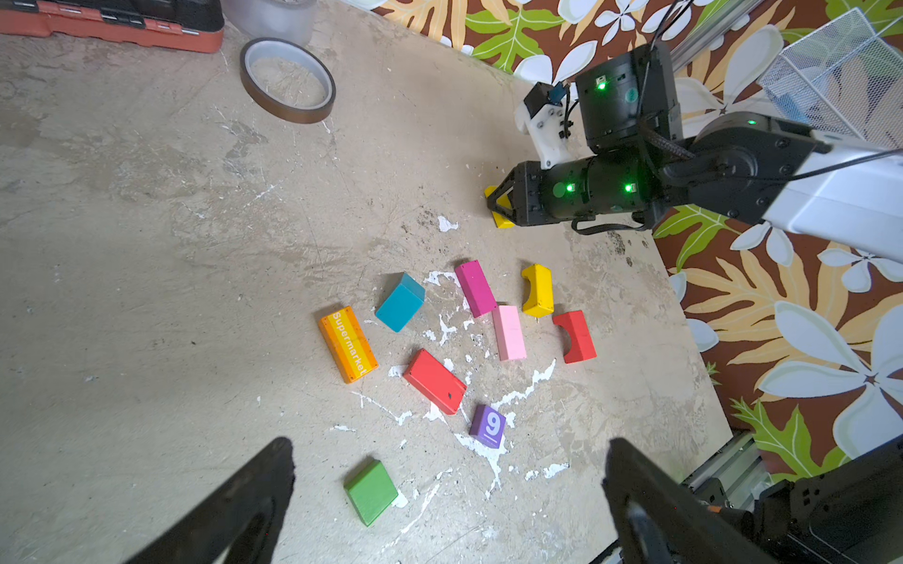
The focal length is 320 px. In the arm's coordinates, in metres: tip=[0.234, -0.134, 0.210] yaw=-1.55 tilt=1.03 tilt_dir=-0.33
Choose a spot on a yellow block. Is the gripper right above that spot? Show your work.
Yellow block: pixel (504, 222)
Where the gripper would land: (317, 456)
Offset right in the picture ≈ 0.196 m
Offset up in the picture ≈ 0.266 m
Picture right, in the arm's axes = (cos(yaw), sin(yaw)) = (cos(-1.55), sin(-1.55)) = (0.021, -1.000)
Picture up, in the arm's axes = (-sin(yaw), cos(yaw)) = (1.000, 0.021)
Move = offset right * picture right + offset up * picture up = 0.196 * (0.021, -1.000) + 0.266 * (1.000, 0.021) = (0.270, -0.190) m
Target = tip + move = (0.234, -0.134) + (0.270, -0.190) = (0.504, -0.324) m
Distance to move = sqrt(0.270^2 + (-0.190)^2) = 0.330 m
Lined up (within 0.02 m)? 0.330 >= 0.02, so no
